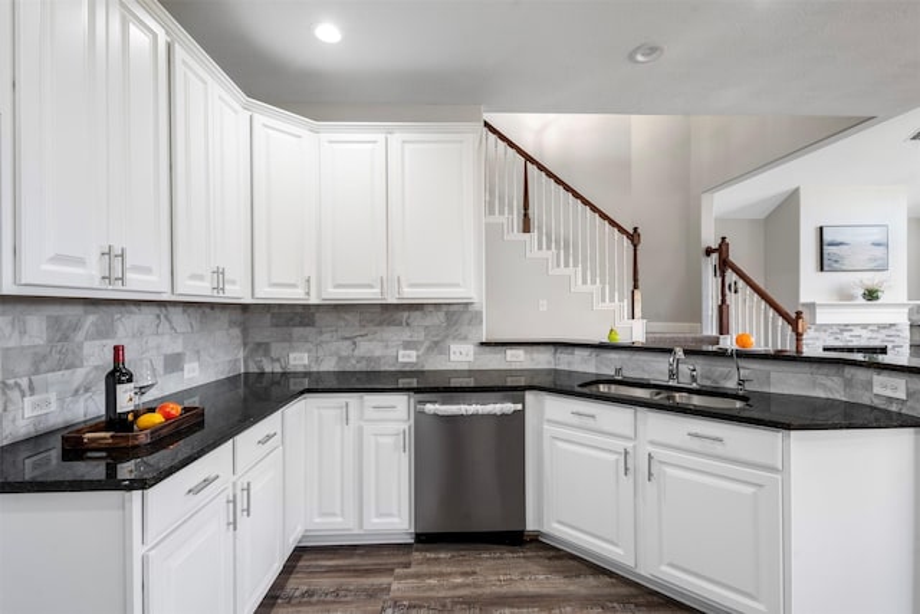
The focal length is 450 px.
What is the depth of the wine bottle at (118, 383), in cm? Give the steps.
Endpoints: (120, 344), (119, 432)
Actual size ≈ 30.9 cm
Size in pixels = √((120 − 119)² + (432 − 344)²) = 88 px
Depth = focal length × actual size ÷ size in pixels = 450 × 30.9 ÷ 88 = 158.0 cm
